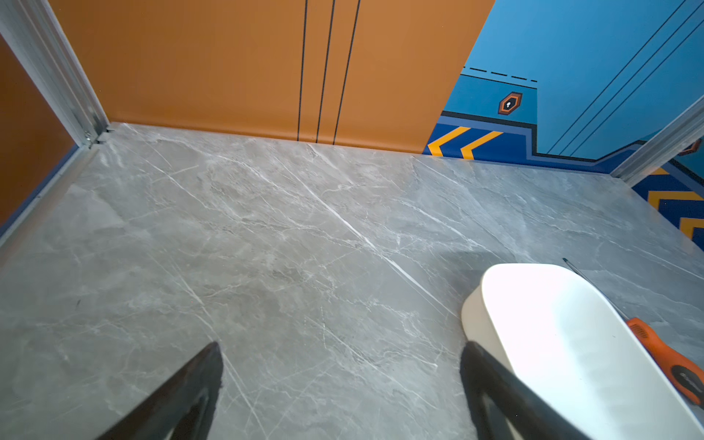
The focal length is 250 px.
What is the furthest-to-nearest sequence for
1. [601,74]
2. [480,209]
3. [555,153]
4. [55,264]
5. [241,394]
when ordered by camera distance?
1. [555,153]
2. [601,74]
3. [480,209]
4. [55,264]
5. [241,394]

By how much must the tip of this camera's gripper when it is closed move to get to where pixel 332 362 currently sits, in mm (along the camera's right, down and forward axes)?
(-13, 87, 155)

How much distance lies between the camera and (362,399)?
0.235 meters

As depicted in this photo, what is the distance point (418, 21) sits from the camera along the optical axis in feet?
1.274

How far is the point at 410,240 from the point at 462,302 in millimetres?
102

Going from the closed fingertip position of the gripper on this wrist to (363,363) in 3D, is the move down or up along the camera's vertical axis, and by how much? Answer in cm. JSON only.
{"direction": "down", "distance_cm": 9.1}

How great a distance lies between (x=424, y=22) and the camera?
0.390 m

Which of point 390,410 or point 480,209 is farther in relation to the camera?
point 480,209

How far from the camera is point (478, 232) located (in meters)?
0.414

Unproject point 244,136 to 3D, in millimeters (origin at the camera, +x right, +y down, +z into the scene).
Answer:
(-183, -135, 445)

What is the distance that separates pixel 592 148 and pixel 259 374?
85.5 centimetres

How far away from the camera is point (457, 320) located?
1.003 feet

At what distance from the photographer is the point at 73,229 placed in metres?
0.279

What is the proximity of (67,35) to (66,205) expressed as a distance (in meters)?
0.236

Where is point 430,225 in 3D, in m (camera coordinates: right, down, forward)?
(0.138, 0.014, 0.400)

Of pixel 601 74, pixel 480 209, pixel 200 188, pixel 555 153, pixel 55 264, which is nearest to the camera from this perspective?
pixel 55 264

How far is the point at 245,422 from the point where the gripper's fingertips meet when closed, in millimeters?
180

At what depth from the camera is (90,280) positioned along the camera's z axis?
25.0 cm

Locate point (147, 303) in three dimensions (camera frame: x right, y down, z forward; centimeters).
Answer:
(-19.9, 8.2, 24.8)

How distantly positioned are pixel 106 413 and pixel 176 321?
0.240ft

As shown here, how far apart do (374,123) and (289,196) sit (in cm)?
23.8

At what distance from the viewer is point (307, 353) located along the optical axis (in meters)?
0.250

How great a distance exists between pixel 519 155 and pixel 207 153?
0.677 metres

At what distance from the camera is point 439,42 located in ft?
1.354

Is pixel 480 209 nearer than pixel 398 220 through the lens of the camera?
No

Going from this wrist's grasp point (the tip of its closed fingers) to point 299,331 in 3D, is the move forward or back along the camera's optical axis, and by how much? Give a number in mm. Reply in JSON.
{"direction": "forward", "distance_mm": 167}

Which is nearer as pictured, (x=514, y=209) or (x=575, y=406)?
(x=575, y=406)
